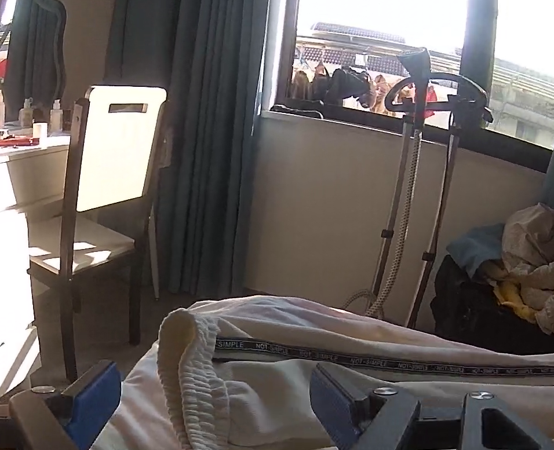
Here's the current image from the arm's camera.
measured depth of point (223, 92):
1.65 meters.
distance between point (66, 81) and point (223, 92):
0.63 meters.
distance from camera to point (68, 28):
1.43 meters.
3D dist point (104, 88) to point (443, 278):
1.22 meters.
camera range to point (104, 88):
0.99 meters.
